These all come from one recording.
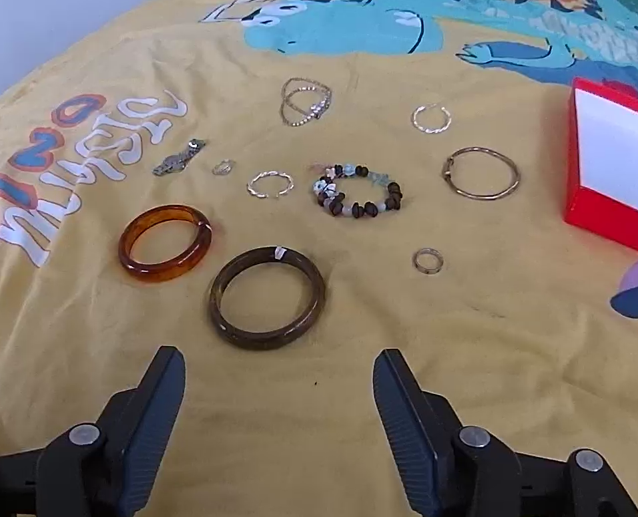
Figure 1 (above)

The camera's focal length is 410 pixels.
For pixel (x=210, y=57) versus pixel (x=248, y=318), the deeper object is pixel (x=210, y=57).
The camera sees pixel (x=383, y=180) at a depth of 331 millimetres.
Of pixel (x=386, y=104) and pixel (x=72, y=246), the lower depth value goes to pixel (x=72, y=246).
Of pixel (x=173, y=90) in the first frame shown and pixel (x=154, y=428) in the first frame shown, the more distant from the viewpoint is pixel (x=173, y=90) in the first frame shown.
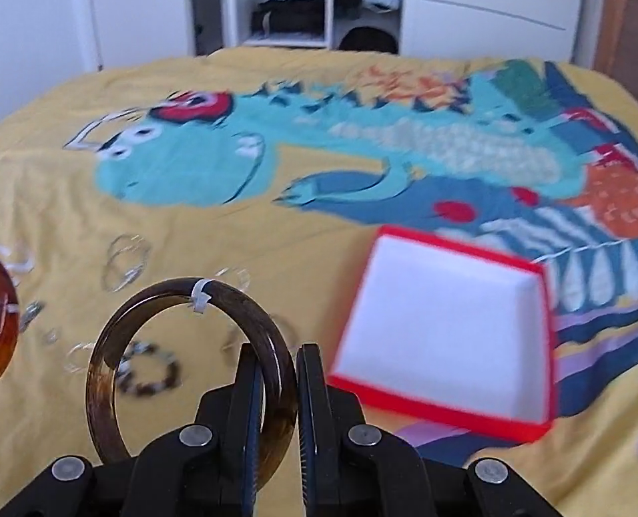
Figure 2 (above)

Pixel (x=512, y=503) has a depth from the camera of 55 millimetres.
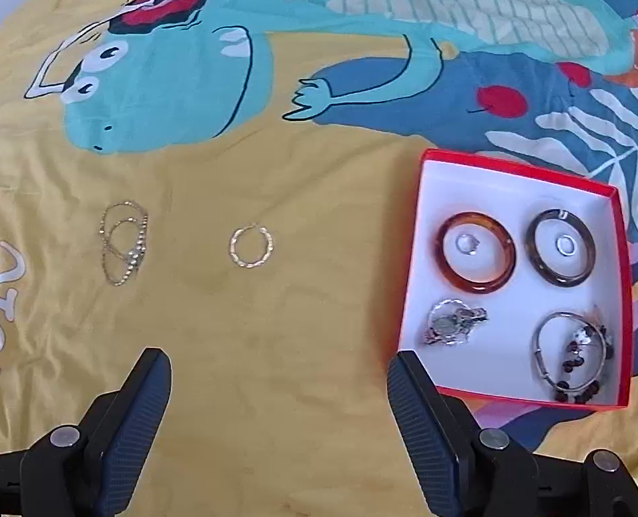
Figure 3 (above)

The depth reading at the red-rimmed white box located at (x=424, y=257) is 347 millimetres.
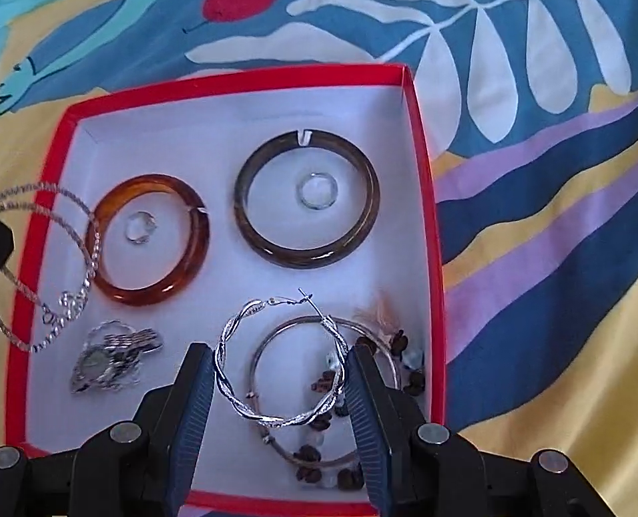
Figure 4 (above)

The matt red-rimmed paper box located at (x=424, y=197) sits 176 millimetres from the camera.
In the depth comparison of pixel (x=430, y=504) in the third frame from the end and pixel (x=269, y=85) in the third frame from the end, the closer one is pixel (x=430, y=504) in the third frame from the end.
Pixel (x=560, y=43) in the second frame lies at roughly 1295 millimetres from the camera.
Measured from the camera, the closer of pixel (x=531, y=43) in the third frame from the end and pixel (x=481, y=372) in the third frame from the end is pixel (x=481, y=372) in the third frame from the end.
